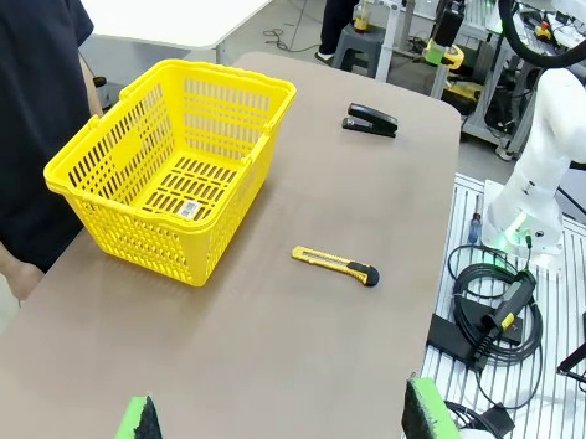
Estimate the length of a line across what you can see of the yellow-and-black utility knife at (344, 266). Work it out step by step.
Actual size ≈ 14.1 cm
Edges: (296, 248), (378, 279)
Size in the image = sqrt((378 - 296)^2 + (279 - 248)^2) = 88 px
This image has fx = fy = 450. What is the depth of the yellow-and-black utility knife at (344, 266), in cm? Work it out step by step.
Distance from the camera = focal length * actual size / size in the image = 450 * 14.1 / 88 = 72.1 cm
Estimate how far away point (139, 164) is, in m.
0.753
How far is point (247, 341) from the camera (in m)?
0.630
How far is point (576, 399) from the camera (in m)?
0.700
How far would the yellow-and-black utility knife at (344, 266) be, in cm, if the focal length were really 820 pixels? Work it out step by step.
Distance from the camera = focal length * actual size / size in the image = 820 * 14.1 / 88 = 131.4 cm
